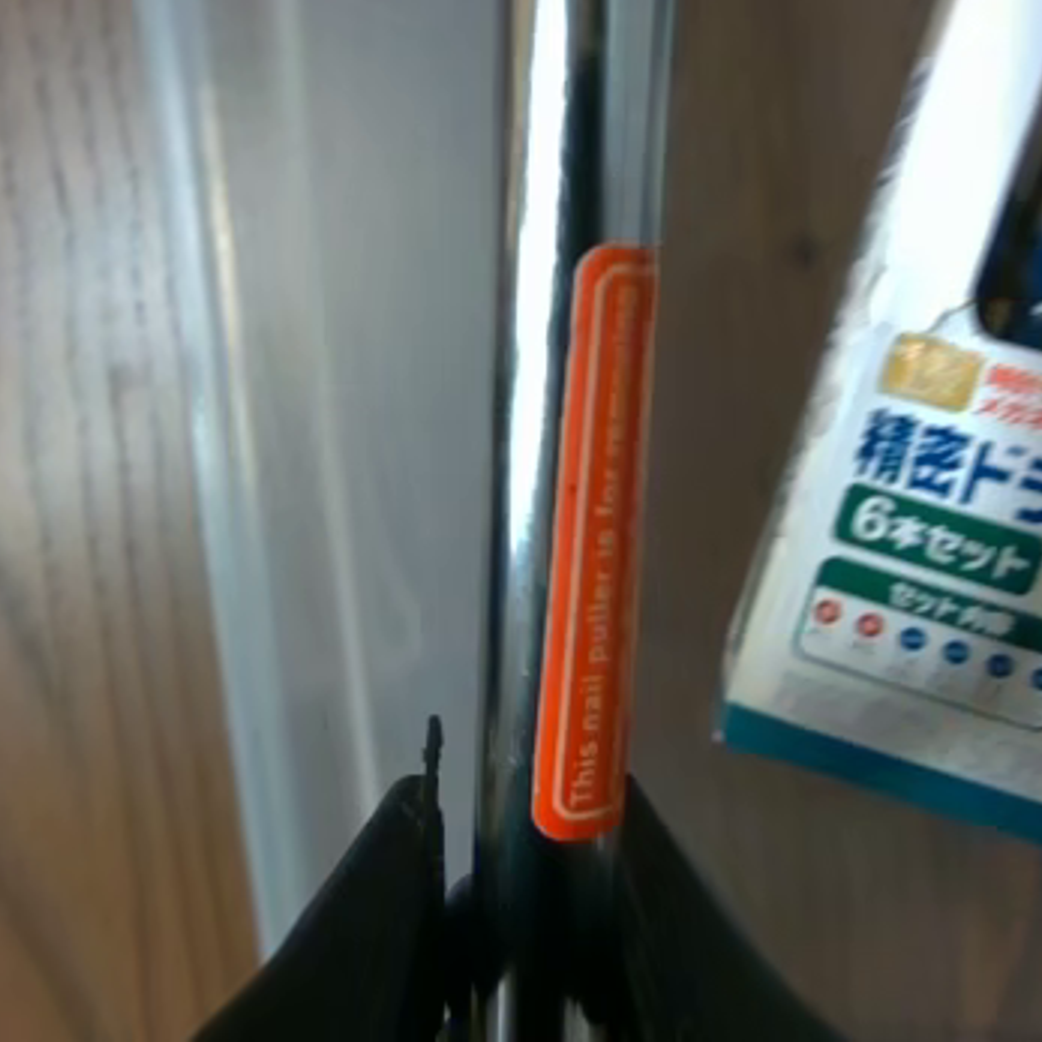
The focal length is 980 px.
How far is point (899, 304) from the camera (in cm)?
13.5
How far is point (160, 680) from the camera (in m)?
0.208
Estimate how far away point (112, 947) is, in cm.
22.5
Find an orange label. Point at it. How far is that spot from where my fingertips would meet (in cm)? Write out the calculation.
Where the fingertips would meet: pixel (505, 855), depth ~ 9.5 cm
Orange label: pixel (608, 379), depth ~ 6.9 cm
Ahead = object depth - fingertip depth = 6.9 - 9.5 = -2.6 cm
Right of the fingertips ~ 0.7 cm
Down from the fingertips ~ -4.3 cm
Total distance = sqrt(ahead**2 + right**2 + down**2) = sqrt((-2.6)**2 + 0.7**2 + (-4.3)**2) = 5.1 cm
